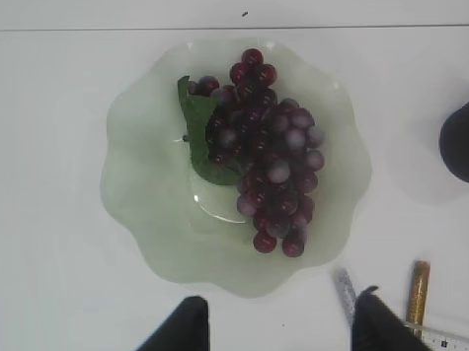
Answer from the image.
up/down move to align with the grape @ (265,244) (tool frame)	91 millimetres down
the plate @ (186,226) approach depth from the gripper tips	290 millimetres
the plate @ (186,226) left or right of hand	left
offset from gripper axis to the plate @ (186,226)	80 millimetres left / 100 millimetres down
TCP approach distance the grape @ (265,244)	236 millimetres
